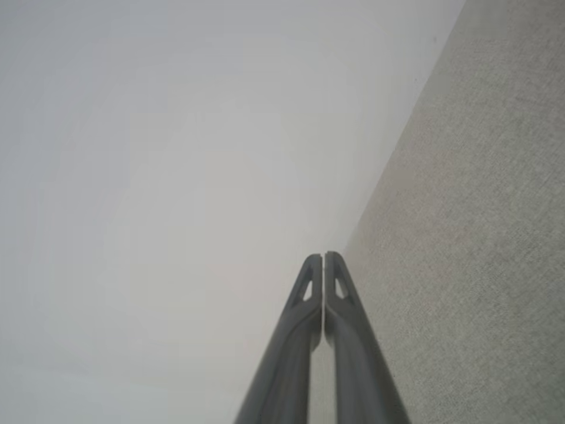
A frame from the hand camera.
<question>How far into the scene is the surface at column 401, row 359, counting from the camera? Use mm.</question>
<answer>230 mm or so.</answer>
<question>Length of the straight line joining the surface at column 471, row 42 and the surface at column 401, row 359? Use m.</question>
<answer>Around 0.299 m, point to point.</answer>
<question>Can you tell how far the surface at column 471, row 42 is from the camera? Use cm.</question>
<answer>25.1 cm.</answer>
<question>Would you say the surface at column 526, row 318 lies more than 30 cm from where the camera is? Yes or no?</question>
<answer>No.</answer>
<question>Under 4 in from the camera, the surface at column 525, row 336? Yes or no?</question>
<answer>No.</answer>
